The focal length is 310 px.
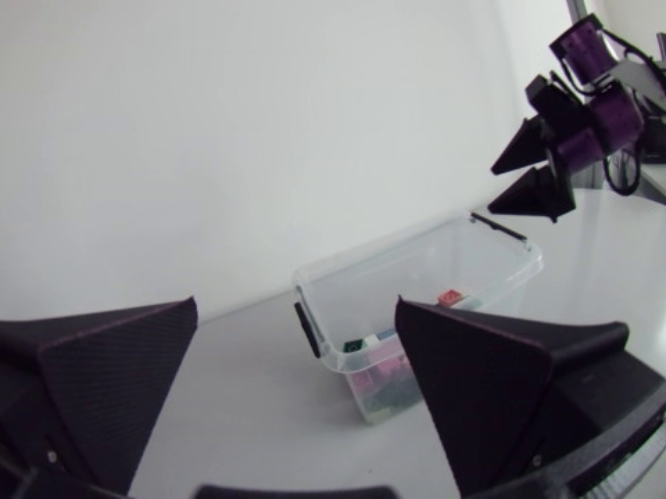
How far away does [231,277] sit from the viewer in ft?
2.120

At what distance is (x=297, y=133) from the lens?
0.589 meters

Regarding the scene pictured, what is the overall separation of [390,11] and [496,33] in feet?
1.307

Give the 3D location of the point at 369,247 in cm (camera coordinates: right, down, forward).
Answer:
(5.1, -0.3, 43.7)

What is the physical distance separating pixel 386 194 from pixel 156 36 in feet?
1.967

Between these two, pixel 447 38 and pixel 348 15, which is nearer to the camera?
pixel 348 15

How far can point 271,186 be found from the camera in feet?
1.997

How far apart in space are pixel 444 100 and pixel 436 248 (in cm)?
44.6

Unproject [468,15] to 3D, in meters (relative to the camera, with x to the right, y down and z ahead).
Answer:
(0.400, -0.625, 0.632)

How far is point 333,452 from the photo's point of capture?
1.128 feet

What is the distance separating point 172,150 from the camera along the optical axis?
50.5 cm

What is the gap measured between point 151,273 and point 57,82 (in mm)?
446

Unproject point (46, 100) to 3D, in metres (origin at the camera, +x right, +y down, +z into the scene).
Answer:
(-0.533, -0.275, 0.354)

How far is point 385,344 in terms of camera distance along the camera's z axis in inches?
10.73

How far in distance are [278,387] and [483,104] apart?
33.62 inches

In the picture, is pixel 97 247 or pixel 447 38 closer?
pixel 97 247

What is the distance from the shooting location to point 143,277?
567 millimetres

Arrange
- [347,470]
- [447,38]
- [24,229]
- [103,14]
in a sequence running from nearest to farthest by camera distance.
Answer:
[347,470] → [103,14] → [24,229] → [447,38]

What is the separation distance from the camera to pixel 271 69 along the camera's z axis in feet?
1.707

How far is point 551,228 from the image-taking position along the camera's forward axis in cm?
65.8

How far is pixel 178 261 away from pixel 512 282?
584 mm

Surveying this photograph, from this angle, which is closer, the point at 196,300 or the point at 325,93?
the point at 325,93

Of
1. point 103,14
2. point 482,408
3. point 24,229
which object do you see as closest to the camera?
point 482,408
